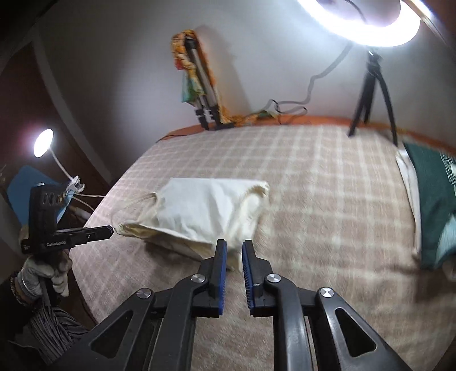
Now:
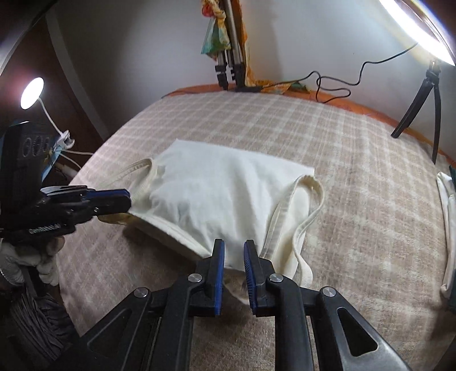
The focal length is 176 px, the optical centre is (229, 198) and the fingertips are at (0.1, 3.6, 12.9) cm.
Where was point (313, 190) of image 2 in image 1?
[265, 195]
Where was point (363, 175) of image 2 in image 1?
[311, 177]
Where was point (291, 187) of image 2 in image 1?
[246, 196]
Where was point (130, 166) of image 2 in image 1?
[139, 200]
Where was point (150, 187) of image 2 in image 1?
[156, 212]
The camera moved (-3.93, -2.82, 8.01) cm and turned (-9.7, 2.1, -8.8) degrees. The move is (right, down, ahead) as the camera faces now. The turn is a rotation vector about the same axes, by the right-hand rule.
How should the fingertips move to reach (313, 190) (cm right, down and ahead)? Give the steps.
In image 1: (265, 195)
Lens distortion: too large to triangulate
Depth by eye ≈ 16.1 cm
Right of the camera ≈ 8.3 cm
Down from the camera ≈ -0.8 cm
Offset = (right, down, depth) − fingertips = (8.3, -0.8, 16.1) − (0.1, 3.6, 12.9) = (8.2, -4.4, 3.2) cm
Would closing now pinch that exact spot? no
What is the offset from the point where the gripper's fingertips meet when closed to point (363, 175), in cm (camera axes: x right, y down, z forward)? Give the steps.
In image 1: (311, 177)
Lens distortion: too large to triangulate
Depth by eye ≈ 17.2 cm
Right of the camera ≈ 16.7 cm
Down from the camera ≈ -2.9 cm
Offset = (right, down, depth) − fingertips = (16.7, -2.9, 17.2) − (0.1, 3.6, 12.9) = (16.6, -6.5, 4.3) cm
Would closing now pinch that exact spot? no
